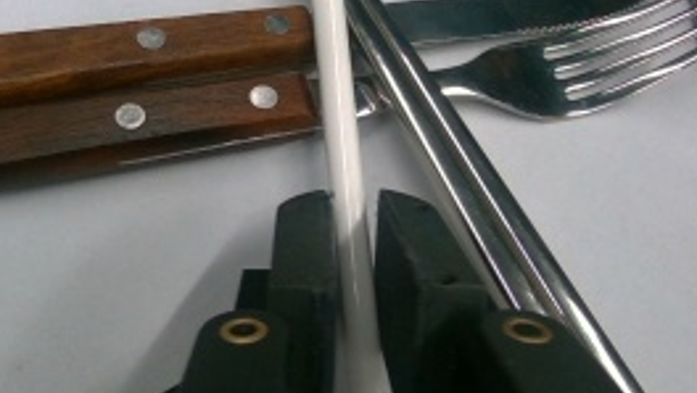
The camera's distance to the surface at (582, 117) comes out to 145 mm.
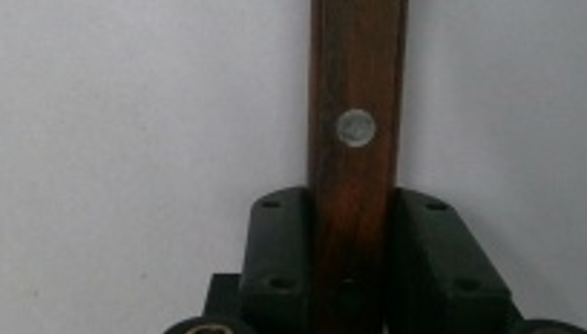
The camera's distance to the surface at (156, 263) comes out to 110 mm.
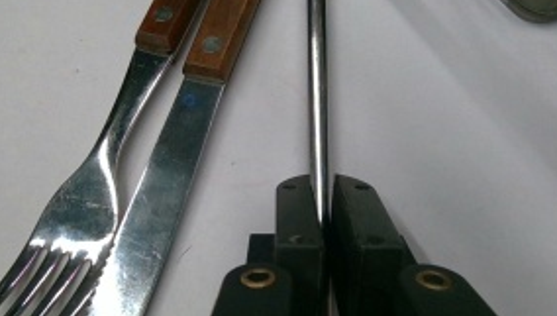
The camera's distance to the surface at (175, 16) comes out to 133 mm.
